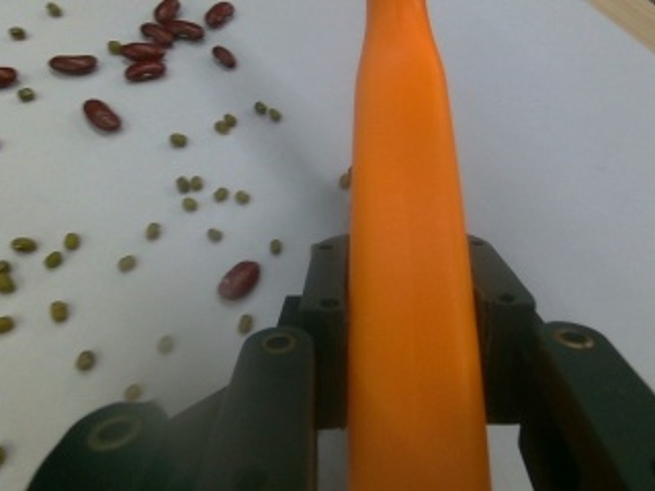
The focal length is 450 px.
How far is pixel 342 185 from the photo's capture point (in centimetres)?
16.6

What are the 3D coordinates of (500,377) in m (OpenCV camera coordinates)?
(0.030, 0.023, 0.076)

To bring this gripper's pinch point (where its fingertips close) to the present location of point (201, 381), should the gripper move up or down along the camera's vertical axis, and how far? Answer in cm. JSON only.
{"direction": "down", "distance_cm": 3.2}

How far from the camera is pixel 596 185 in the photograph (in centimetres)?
18.5

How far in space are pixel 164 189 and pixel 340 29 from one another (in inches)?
4.58

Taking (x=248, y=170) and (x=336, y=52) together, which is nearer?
(x=248, y=170)

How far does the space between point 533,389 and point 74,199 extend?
0.145 meters

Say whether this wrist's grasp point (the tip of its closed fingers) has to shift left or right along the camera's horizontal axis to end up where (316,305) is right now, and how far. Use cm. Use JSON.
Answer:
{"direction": "left", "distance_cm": 1.8}

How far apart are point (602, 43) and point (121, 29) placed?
0.243m

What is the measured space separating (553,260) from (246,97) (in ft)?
0.445

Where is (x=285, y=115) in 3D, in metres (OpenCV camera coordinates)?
(-0.016, -0.052, 0.178)

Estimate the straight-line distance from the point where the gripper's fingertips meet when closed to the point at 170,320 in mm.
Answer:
68

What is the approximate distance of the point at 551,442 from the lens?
0.204ft

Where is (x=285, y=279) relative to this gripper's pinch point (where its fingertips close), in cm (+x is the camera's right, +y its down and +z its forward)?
(-3.0, 0.5, 3.3)

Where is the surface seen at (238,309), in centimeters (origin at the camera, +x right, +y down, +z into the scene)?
(-2.7, 2.0, 13.8)

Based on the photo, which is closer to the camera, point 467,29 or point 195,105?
point 195,105

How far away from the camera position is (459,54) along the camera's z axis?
0.699ft

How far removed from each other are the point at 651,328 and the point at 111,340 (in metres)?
0.181

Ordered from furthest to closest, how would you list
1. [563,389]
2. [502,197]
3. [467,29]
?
[467,29], [502,197], [563,389]

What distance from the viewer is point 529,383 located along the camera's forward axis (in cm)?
7.0

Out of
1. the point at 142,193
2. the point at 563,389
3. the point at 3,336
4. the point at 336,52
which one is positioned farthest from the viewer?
the point at 336,52

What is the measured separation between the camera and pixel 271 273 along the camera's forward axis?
5.71 inches

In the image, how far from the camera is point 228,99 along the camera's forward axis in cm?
17.8

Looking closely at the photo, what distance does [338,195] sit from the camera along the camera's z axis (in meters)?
0.163

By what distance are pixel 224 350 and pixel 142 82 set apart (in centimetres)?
11.2

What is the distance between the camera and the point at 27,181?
0.491 feet

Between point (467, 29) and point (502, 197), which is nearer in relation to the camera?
point (502, 197)
